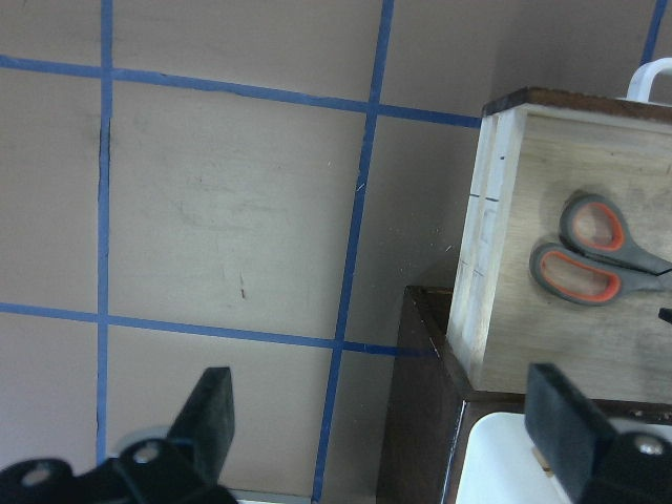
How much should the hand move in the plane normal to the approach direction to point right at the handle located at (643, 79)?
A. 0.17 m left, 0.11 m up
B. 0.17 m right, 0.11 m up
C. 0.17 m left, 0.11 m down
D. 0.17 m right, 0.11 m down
B
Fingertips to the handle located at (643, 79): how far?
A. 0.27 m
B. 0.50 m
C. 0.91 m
A
